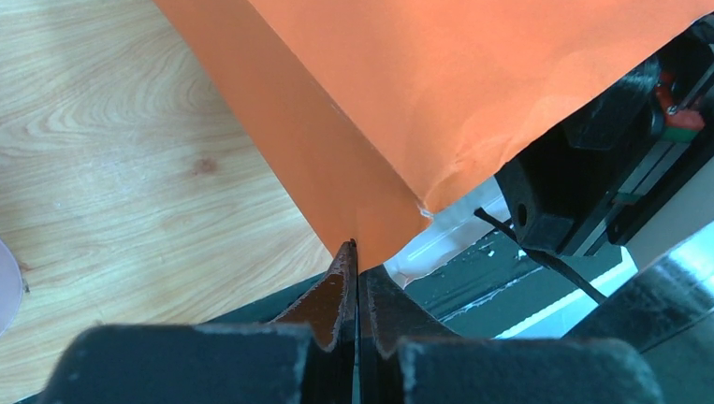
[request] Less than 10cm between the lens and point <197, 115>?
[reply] No.
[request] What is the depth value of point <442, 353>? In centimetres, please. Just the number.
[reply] 3.2
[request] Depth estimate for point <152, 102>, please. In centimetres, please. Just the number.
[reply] 27.7
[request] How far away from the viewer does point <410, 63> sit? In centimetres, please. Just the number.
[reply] 9.4
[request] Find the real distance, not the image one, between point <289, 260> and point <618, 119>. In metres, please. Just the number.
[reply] 0.272
